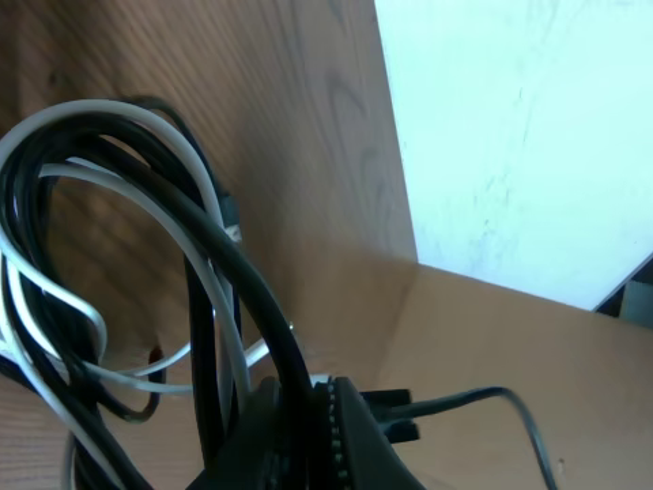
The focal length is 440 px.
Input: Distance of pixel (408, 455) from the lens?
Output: Its depth is about 0.882 m.
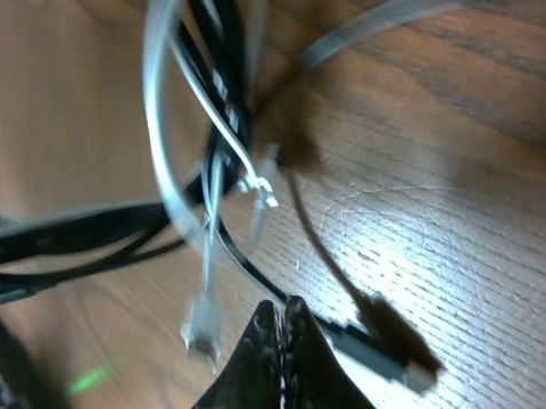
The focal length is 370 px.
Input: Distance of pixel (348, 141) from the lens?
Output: Its depth is about 0.146 m.
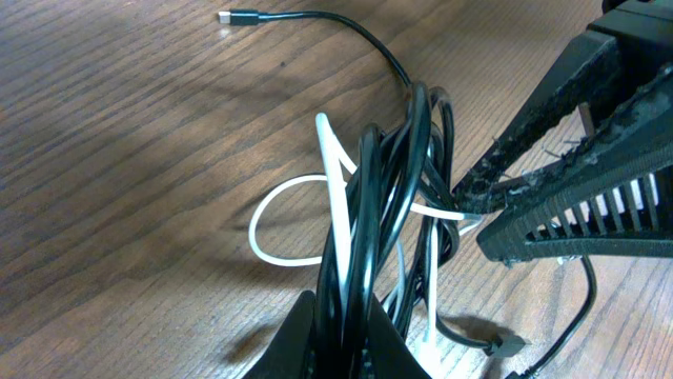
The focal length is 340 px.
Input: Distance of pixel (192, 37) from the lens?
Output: Its depth is about 0.218 m.
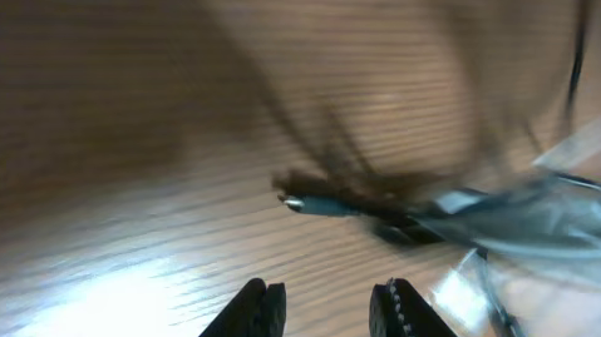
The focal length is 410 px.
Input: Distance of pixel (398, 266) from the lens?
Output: Its depth is about 0.182 m.
